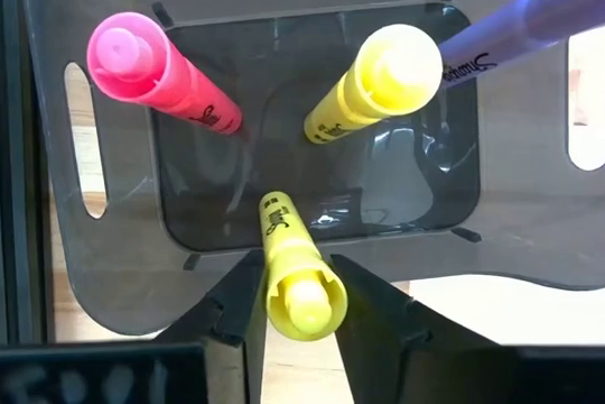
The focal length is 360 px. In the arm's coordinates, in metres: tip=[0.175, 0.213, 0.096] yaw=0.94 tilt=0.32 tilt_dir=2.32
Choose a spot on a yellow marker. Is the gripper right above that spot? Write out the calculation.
Yellow marker: pixel (294, 269)
Going straight down, the gripper lands at: (302, 268)
Error right in the picture ≈ -0.006 m
Error up in the picture ≈ 0.004 m
Picture right, in the arm's axes = (cos(yaw), sin(yaw)) = (cos(0.94), sin(0.94)) = (0.590, 0.808)
Picture up, in the arm's axes = (-sin(yaw), cos(yaw)) = (-0.808, 0.590)
Move = error right · picture right + error up · picture up = -0.006 · (0.590, 0.808) + 0.004 · (-0.808, 0.590) = (-0.007, -0.002) m
New position = tip + move = (0.175, 0.213) + (-0.007, -0.002) = (0.168, 0.211) m
Length of the move = √((-0.007)² + (-0.002)²) = 0.007 m
Lined up (within 0.02 m)? 0.007 < 0.02, so yes
